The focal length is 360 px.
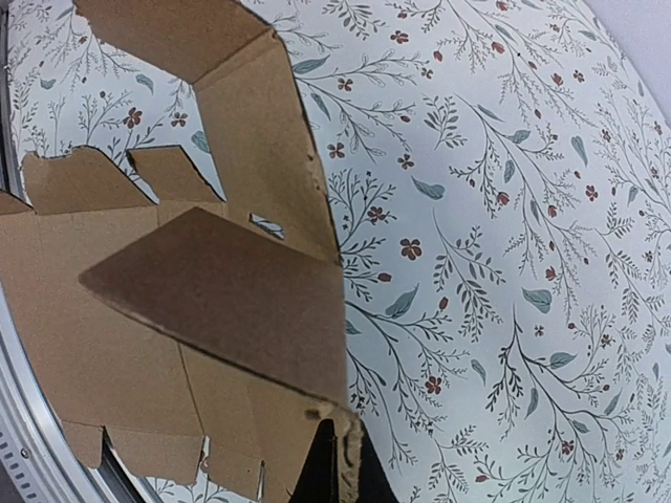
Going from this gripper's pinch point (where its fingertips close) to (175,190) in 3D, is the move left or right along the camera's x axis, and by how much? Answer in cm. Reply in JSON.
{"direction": "left", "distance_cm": 8.8}

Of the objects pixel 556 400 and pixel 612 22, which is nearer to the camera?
pixel 556 400

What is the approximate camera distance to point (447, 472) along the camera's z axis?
9.44 inches

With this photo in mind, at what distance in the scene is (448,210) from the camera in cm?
26.8

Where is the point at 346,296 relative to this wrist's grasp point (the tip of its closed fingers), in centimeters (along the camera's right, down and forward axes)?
(0.5, -1.9, 16.0)

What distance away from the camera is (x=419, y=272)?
10.23 inches

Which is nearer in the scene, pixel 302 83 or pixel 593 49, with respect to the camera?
pixel 302 83

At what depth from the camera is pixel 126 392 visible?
210 mm

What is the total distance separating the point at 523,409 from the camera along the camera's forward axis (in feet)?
0.824

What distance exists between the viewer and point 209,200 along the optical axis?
0.602 ft

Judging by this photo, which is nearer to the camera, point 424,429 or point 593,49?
point 424,429

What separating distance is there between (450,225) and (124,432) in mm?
301

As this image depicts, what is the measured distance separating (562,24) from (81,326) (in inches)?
22.29

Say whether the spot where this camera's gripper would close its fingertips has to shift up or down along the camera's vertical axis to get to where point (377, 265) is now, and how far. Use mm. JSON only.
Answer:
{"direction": "up", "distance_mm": 41}

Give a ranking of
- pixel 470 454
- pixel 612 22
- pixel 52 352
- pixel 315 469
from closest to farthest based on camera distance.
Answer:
pixel 315 469 < pixel 52 352 < pixel 470 454 < pixel 612 22

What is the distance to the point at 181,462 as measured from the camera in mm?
223

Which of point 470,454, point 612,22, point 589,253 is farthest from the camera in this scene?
point 612,22

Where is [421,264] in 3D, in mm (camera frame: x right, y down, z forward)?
(63, 11, 261)

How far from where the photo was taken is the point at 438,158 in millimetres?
274

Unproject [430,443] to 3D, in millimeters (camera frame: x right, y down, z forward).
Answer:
(72, 151, 243)

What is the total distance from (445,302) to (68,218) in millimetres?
262

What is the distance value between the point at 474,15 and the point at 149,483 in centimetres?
53.5

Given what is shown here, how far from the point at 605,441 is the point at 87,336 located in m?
0.461

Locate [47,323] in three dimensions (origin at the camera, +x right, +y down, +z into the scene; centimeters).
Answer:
(-19.8, 5.1, 18.6)

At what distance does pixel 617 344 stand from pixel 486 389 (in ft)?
0.511

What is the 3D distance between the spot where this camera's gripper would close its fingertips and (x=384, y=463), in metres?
0.186

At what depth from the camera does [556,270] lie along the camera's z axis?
0.270 meters
